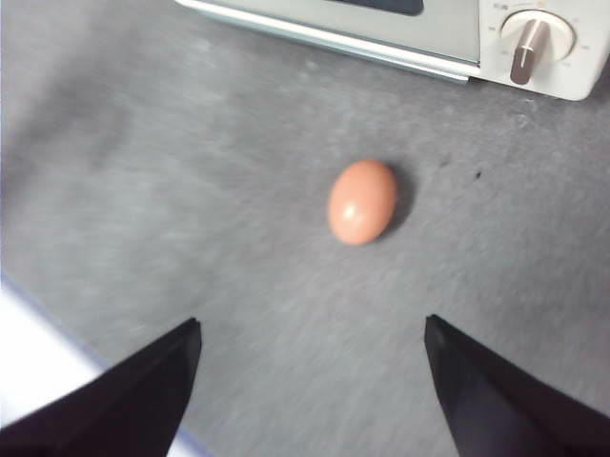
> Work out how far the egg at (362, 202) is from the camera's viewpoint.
27.8cm
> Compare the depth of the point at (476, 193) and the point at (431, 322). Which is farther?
The point at (476, 193)
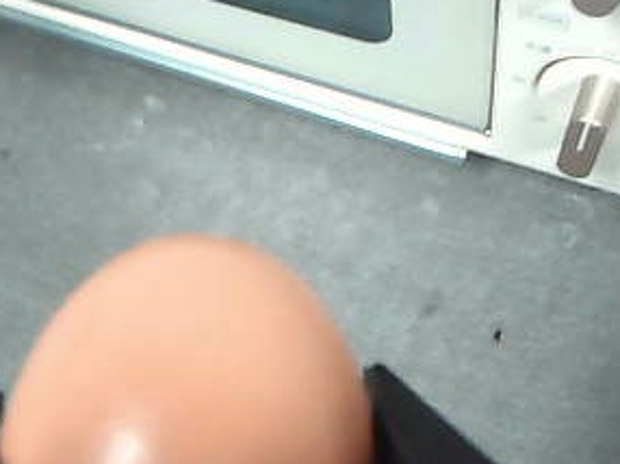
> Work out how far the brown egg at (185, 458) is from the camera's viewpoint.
8.7cm
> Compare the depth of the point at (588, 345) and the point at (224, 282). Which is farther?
The point at (588, 345)
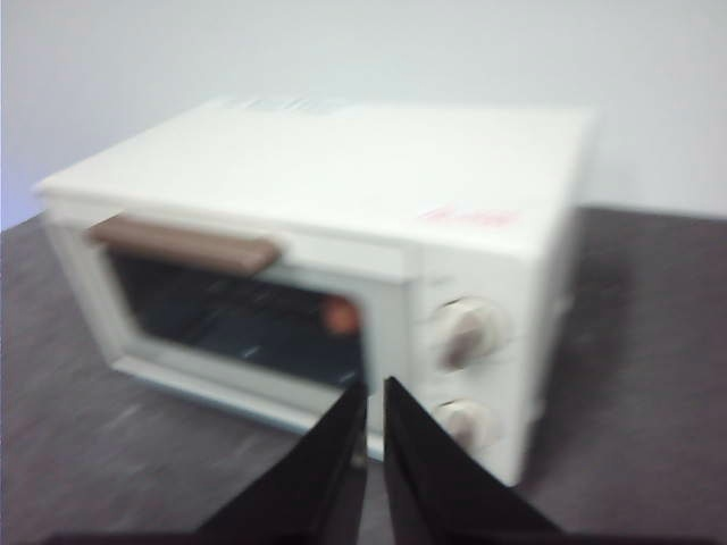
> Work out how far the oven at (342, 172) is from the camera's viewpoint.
33.1cm
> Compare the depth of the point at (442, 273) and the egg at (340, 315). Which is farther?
The egg at (340, 315)
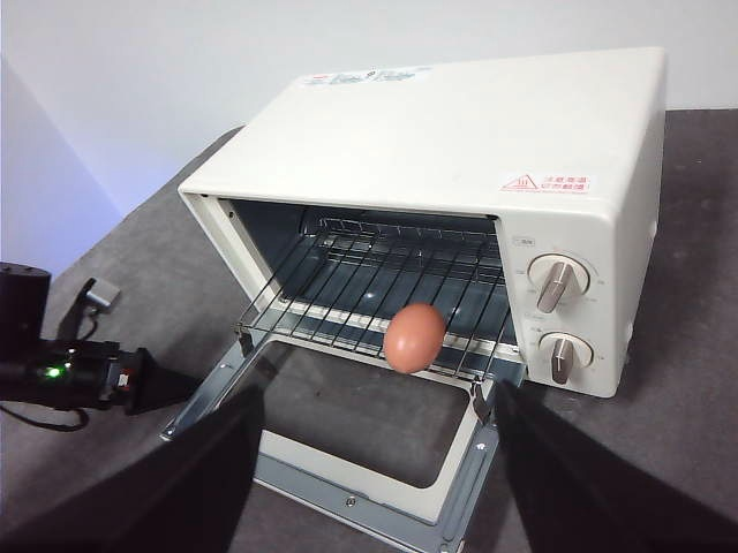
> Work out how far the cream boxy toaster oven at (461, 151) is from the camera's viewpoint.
36.3cm
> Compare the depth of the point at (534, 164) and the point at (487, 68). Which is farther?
The point at (487, 68)
